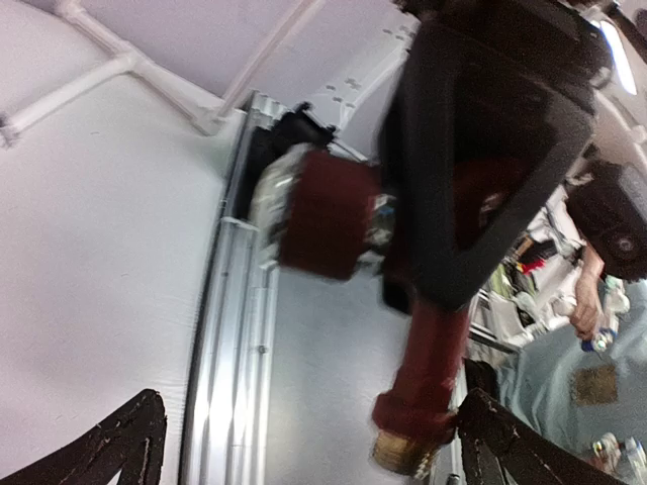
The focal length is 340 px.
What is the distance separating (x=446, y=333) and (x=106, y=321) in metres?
0.344

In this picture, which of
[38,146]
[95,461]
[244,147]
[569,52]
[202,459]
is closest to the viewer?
[95,461]

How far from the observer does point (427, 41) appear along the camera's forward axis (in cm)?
8.3

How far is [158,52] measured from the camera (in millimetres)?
517

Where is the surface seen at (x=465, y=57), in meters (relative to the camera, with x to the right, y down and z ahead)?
(0.042, -0.051, 0.082)

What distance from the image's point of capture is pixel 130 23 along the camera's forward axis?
46.5 cm

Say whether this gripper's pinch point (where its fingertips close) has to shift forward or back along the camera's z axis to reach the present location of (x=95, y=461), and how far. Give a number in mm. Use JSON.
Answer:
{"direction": "back", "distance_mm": 39}

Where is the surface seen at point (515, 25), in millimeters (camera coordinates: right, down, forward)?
(62, -65, 80)

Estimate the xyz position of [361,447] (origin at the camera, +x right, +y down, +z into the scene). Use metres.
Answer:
(0.067, 0.302, 0.429)

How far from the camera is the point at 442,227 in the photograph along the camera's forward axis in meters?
0.083

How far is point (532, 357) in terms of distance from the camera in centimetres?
82.0

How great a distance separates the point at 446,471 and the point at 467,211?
645mm

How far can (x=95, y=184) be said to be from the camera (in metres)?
0.362

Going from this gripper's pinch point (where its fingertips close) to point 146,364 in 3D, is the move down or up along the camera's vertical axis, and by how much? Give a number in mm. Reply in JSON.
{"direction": "down", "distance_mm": 83}

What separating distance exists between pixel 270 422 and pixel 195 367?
112mm

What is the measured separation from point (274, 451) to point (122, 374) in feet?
0.638

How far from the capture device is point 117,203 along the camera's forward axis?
1.226ft

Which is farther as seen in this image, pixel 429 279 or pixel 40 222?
pixel 40 222

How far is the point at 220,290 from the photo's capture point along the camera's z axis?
41.0cm

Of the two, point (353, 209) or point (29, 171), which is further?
point (29, 171)

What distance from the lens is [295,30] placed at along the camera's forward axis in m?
0.376

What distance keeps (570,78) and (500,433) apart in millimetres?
106

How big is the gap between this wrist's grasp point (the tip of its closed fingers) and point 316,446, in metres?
0.367

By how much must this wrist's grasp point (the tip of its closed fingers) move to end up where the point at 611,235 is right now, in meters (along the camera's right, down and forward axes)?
(0.131, -0.052, 0.020)

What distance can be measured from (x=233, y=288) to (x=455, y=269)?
370 millimetres

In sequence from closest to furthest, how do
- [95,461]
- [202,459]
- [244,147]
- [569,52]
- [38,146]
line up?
[95,461]
[569,52]
[202,459]
[38,146]
[244,147]
